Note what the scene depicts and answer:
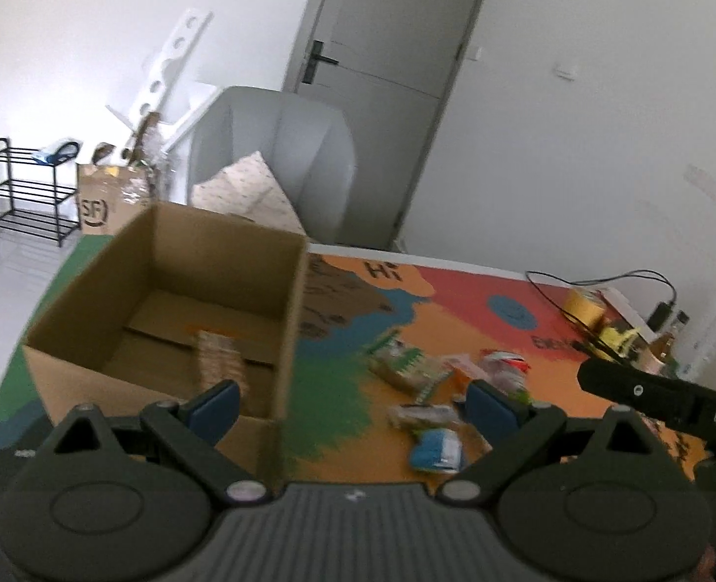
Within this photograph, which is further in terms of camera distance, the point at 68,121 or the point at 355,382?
the point at 68,121

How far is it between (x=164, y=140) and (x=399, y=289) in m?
1.495

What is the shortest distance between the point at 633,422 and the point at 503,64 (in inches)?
70.67

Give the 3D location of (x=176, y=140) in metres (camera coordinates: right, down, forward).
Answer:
(-0.834, -0.695, 1.443)

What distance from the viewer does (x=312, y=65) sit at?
155.0 centimetres

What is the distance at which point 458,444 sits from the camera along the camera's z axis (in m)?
0.264

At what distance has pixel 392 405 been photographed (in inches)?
12.81

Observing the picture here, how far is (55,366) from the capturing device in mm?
140

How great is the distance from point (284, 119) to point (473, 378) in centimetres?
91.4

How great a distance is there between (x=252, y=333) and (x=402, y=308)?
0.666 feet

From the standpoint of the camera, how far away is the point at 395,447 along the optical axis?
0.286 meters

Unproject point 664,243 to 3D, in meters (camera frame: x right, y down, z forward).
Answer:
(0.828, -0.133, 0.726)

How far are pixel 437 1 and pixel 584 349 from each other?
6.170 feet

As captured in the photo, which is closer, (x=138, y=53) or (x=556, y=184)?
(x=556, y=184)

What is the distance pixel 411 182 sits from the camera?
2.073 metres

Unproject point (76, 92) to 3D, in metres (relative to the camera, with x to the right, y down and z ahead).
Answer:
(-1.391, -0.993, 1.215)

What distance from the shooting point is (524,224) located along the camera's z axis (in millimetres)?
1276

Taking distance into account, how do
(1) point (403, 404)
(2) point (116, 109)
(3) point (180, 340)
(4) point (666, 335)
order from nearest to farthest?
(3) point (180, 340) < (1) point (403, 404) < (4) point (666, 335) < (2) point (116, 109)

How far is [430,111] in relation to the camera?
183.6 cm

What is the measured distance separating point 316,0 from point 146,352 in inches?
70.86

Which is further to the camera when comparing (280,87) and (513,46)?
(280,87)

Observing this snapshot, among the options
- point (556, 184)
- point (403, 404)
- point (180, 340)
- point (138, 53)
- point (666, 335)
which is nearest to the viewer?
point (180, 340)

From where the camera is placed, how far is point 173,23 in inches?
47.69
